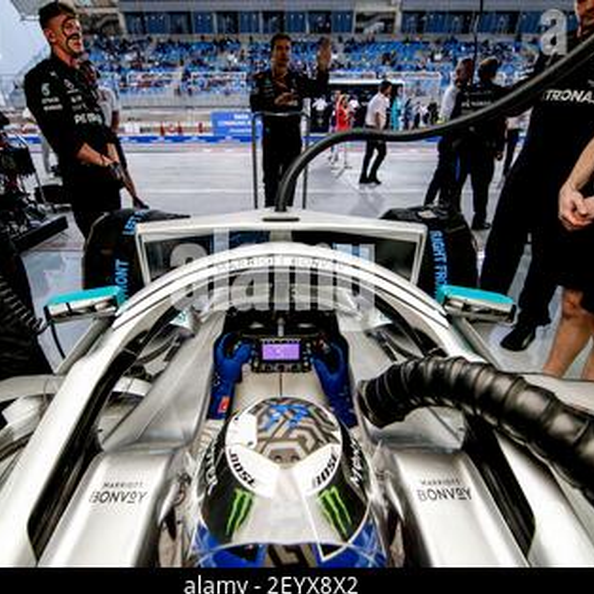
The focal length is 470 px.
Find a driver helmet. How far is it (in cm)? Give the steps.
Pixel: (284, 492)
Opposite edges: (193, 485), (369, 502)
Size in pixels = √((369 - 193)² + (502 - 485)²) = 177 px
Actual size ≈ 30.5 cm
Distance = focal length · actual size / size in pixels = 470 · 30.5 / 177 = 81.0 cm
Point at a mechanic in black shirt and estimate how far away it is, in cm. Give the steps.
Pixel: (284, 101)
Opposite edges: (265, 205), (288, 36)
Size in pixels = √((288 - 265)² + (205 - 36)²) = 171 px
Actual size ≈ 135.7 cm
Distance = focal length · actual size / size in pixels = 470 · 135.7 / 171 = 373.0 cm
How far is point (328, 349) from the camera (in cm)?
142.9
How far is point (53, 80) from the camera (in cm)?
240.8
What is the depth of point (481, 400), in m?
0.812
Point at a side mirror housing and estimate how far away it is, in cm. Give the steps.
Pixel: (477, 303)
Opposite edges: (437, 296), (515, 313)
Size in pixels = √((515 - 437)² + (313 - 296)²) = 80 px
Actual size ≈ 19.1 cm
Distance = focal length · actual size / size in pixels = 470 · 19.1 / 80 = 112.2 cm
